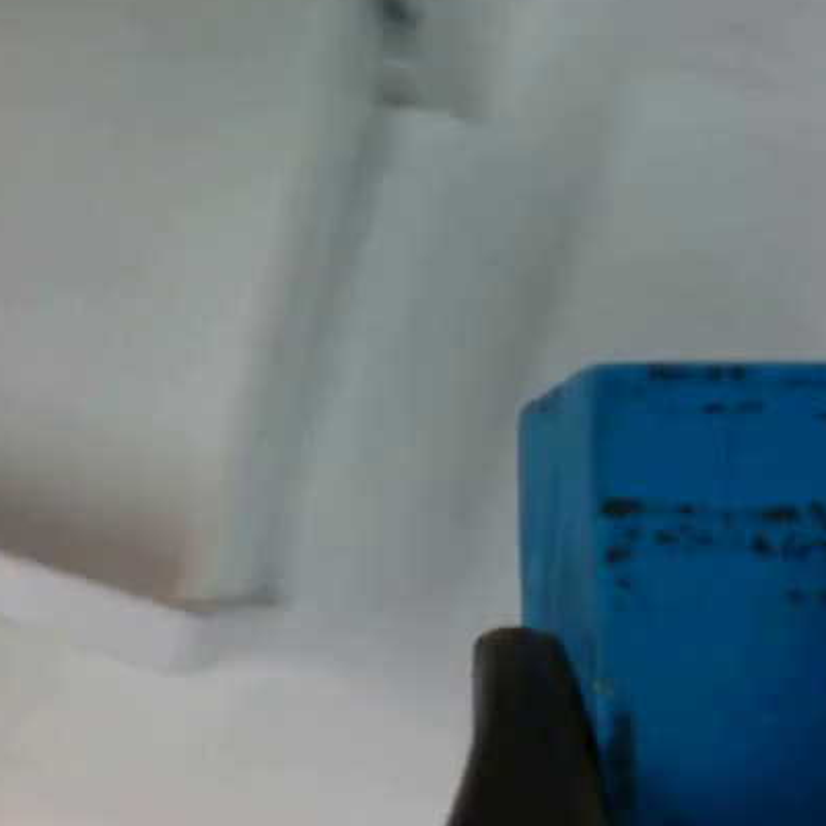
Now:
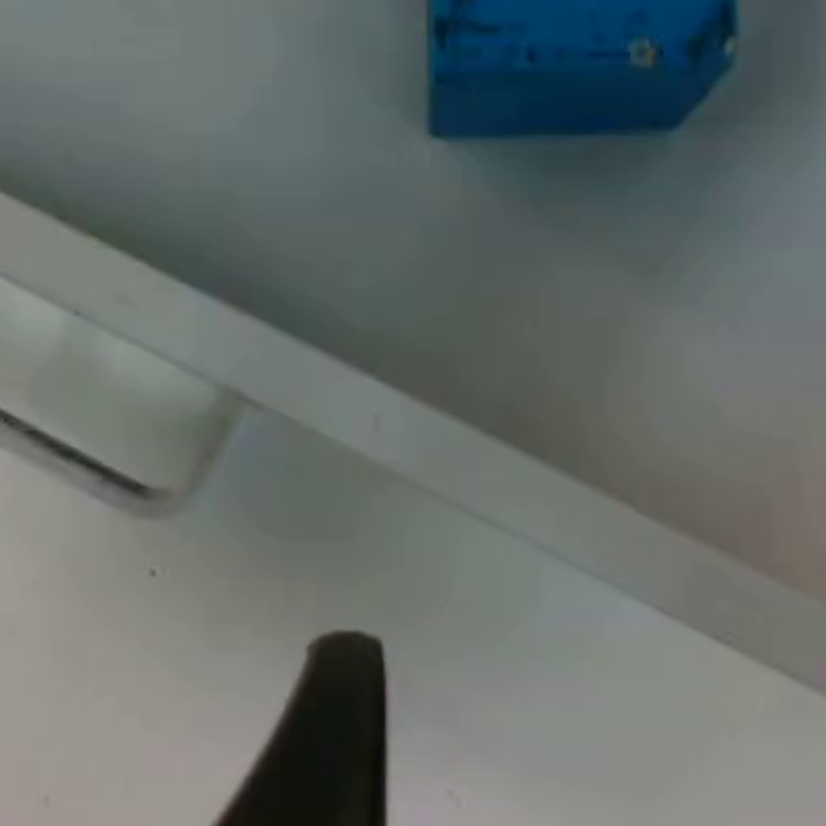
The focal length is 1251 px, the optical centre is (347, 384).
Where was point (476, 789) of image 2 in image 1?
[5, 798]
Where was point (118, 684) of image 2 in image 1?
out of view
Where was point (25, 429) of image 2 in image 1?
out of view
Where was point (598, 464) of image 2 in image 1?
[93, 518]
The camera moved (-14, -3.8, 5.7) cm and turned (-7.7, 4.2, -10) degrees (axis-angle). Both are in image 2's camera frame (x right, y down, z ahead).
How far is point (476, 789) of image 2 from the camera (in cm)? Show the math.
Same point in image 1: (5, 798)
Lens distortion: small
Without the rotation = (5, 798) rotated by (7.7, -4.2, 10) degrees = (-135, 555)
Parallax in x = -135 − 476 = -611 px
Pixels from centre = -135 − 347 = -482 px
Depth = (focal length × move right − pixels from centre × move ahead) / parallax = (1251 × (-14) − (-482) × 5.7) / (-611) = (-17514 − (-2747.4)) / (-611) = -14766.6 / (-611) = 24.2 cm
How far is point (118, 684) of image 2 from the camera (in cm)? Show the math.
Same point in image 1: out of view, so can't triangulate
Estimated depth ≈ 24.7 cm
